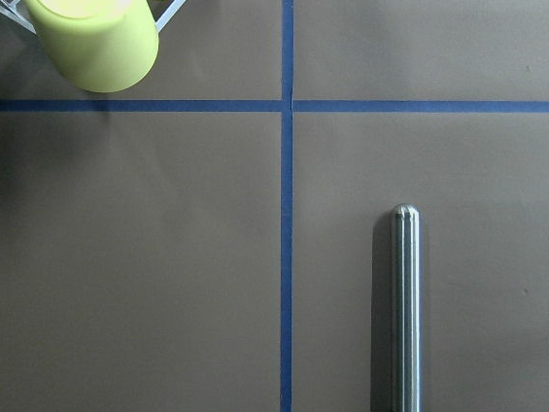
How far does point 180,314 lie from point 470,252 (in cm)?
25.4

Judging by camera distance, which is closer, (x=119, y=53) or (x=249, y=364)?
(x=119, y=53)

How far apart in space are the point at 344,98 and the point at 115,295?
0.847 ft

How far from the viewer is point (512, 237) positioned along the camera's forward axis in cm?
38.9

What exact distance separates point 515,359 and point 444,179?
0.167 meters

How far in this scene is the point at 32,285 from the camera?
38.6 centimetres

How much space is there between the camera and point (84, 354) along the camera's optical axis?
38.8 cm

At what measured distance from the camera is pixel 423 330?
392 millimetres

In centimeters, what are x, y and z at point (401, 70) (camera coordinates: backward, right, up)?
(-38.3, 10.8, 11.5)

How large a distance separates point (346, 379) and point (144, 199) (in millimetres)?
232

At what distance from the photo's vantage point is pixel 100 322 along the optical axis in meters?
0.387

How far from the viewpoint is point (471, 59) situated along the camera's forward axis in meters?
0.383

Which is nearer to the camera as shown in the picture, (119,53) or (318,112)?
(119,53)

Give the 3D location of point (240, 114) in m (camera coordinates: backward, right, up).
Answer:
(-0.383, -0.029, 0.078)

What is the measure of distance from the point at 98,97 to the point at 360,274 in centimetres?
27.0

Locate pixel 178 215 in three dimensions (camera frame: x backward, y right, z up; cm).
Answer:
(-38.6, -8.2, -0.8)

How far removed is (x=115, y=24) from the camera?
9.17 inches

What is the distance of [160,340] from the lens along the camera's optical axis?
38.9cm

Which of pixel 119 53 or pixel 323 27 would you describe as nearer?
pixel 119 53

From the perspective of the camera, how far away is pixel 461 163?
387mm

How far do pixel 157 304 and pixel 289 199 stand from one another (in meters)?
0.144
